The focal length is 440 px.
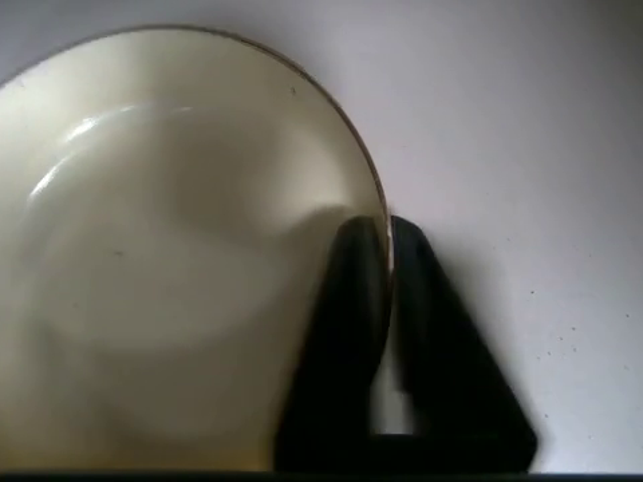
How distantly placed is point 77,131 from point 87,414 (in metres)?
0.10

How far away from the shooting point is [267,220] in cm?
14.9

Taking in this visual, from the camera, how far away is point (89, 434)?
0.471 ft

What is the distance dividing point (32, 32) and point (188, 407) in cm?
15.4

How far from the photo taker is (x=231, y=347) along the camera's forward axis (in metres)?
0.15

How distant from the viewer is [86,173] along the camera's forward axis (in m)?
0.16

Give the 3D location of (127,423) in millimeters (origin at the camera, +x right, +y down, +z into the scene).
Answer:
(-62, 59, 144)

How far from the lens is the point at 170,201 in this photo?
0.16 m

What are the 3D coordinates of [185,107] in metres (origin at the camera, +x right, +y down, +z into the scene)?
(-0.047, -0.046, 0.155)

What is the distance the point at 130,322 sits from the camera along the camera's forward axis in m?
0.15

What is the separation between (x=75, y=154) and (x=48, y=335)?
6.4 centimetres

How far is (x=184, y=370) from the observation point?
0.15m

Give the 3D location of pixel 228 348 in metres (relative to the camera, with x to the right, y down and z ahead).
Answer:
(-0.030, 0.035, 0.146)

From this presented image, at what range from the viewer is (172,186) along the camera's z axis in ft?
0.51

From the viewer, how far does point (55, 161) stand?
0.533ft

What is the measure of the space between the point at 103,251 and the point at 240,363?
6.3cm

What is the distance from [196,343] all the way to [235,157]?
6.4cm
